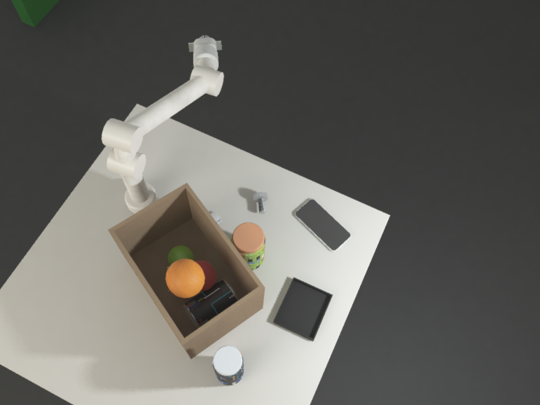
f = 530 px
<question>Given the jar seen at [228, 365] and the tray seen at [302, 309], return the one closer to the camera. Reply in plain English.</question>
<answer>Looks like the jar.</answer>
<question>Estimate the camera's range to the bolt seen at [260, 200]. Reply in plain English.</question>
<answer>Roughly 135 centimeters from the viewpoint.</answer>
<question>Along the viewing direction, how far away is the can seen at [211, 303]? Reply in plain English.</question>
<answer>Maybe 118 centimeters.</answer>
